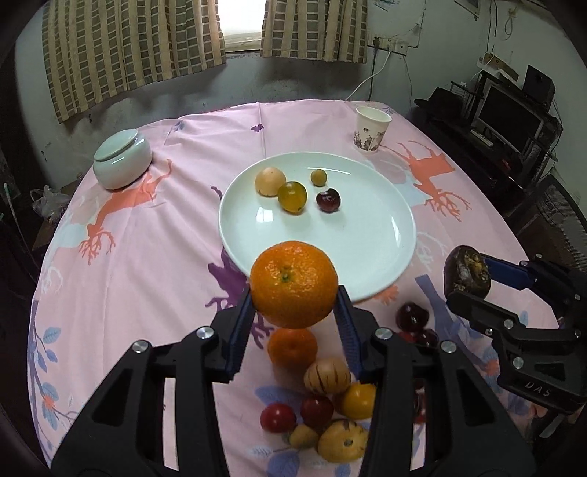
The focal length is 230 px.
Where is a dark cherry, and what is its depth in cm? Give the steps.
Pixel: (328, 200)
Opposite edges: (318, 206), (340, 196)
Span in the image = √((340 − 318)² + (206 − 196)²) = 24 px
Actual span ≈ 3.3 cm
Distance from the camera = focal length × actual span / span in the image = 230 × 3.3 / 24 = 31.6 cm
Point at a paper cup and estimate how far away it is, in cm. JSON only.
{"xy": [371, 128], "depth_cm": 37.0}
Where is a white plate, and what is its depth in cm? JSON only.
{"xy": [367, 252], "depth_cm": 27.1}
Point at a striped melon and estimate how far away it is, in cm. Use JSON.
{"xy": [326, 375], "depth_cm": 15.5}
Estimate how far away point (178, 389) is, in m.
0.047
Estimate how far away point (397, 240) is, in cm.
27.2
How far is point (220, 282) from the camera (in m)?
0.243
